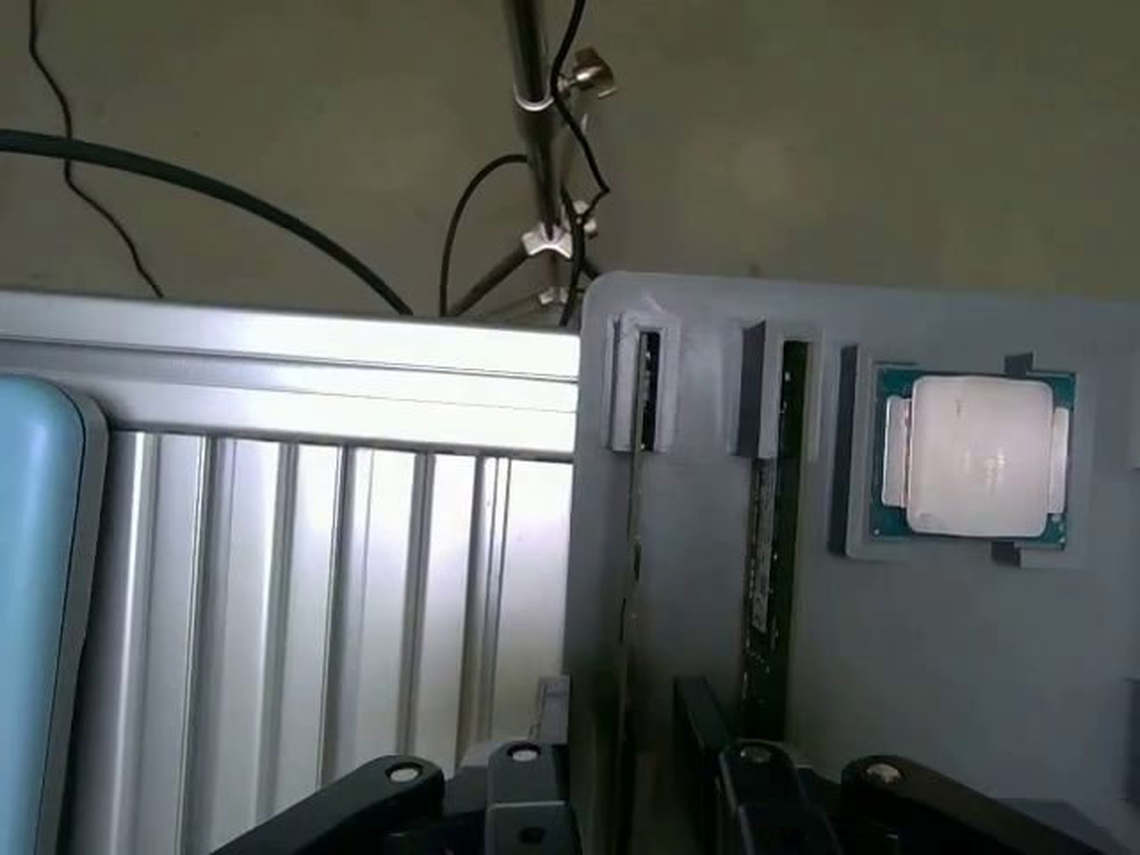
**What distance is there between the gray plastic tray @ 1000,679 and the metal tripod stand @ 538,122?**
~34.4 cm

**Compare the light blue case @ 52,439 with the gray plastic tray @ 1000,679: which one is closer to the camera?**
the light blue case

